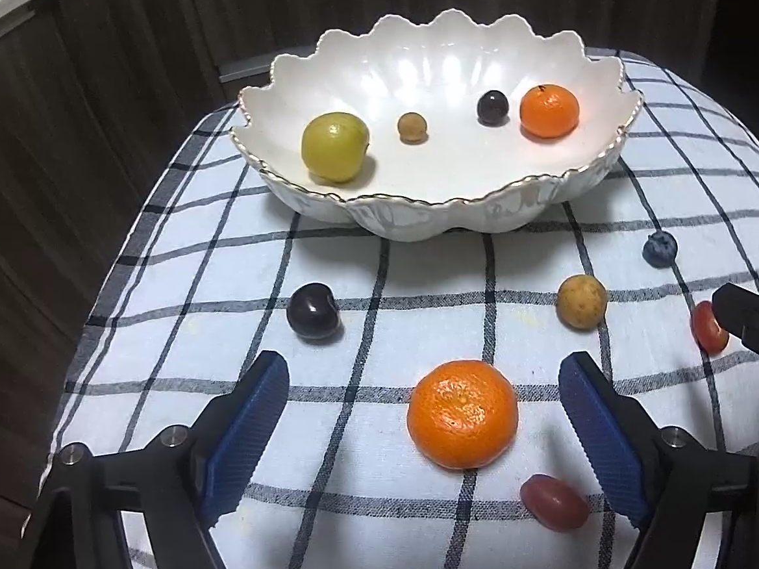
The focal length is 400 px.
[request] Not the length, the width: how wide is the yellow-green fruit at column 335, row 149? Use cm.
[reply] about 4.4 cm
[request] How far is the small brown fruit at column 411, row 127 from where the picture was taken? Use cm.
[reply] about 28.8 cm
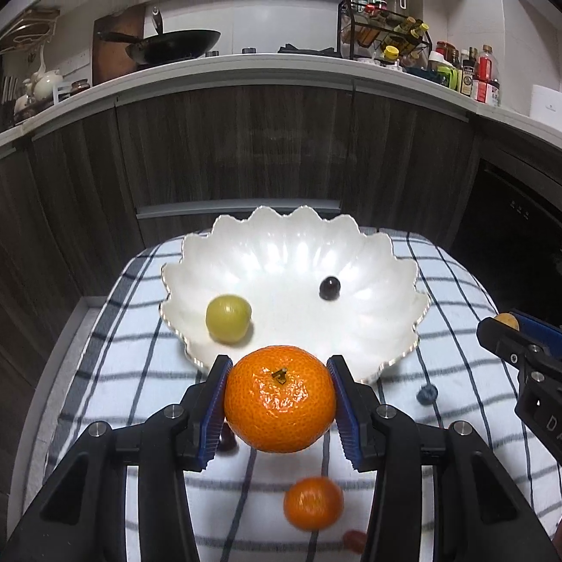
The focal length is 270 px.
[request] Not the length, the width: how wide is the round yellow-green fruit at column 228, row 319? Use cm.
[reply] about 4.5 cm
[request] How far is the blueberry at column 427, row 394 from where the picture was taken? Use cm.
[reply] about 22.0 cm
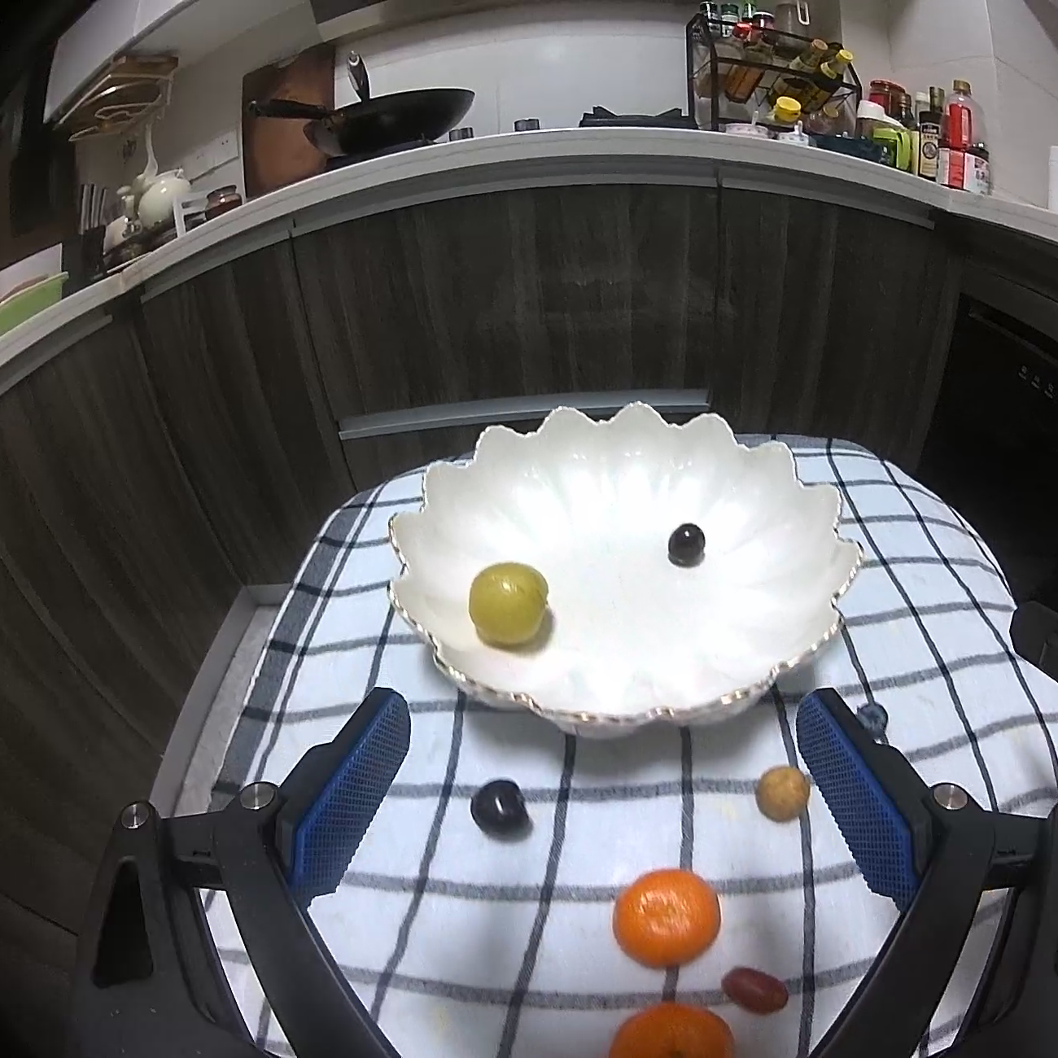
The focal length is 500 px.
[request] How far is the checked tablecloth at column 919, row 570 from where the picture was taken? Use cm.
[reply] about 33.6 cm
